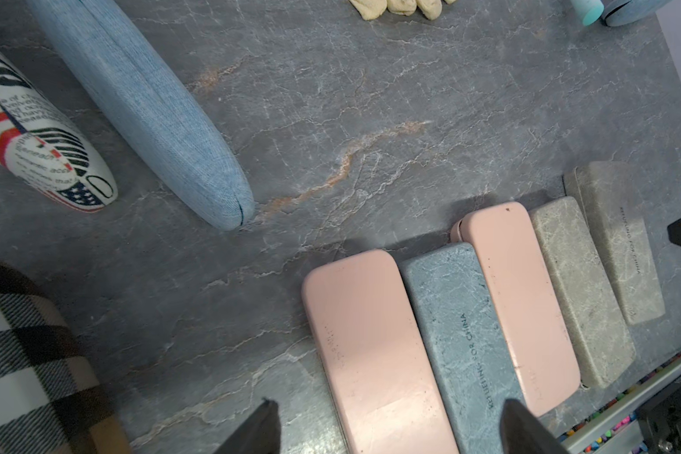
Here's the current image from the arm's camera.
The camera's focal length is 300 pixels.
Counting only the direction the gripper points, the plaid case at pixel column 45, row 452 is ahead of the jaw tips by 0.7cm.
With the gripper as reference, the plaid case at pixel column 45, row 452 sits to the left.
